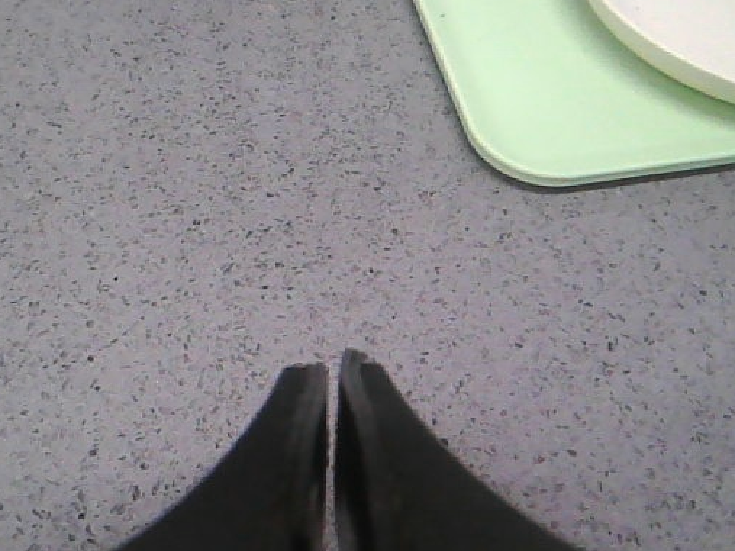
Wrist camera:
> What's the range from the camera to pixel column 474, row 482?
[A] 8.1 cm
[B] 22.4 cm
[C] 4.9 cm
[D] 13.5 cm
A
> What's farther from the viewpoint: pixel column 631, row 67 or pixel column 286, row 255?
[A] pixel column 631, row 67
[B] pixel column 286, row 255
A
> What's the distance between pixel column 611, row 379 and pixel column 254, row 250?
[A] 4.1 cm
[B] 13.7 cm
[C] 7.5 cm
B
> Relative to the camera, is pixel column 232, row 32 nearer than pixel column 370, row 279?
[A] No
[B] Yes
A
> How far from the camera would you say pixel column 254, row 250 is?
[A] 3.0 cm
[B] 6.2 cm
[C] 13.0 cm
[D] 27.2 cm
D
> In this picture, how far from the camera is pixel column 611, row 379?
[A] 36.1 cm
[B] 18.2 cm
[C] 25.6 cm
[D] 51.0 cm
C
